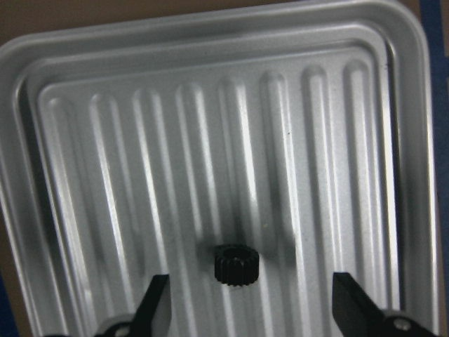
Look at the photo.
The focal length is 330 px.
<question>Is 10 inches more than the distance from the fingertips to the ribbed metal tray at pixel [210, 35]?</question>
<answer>Yes</answer>
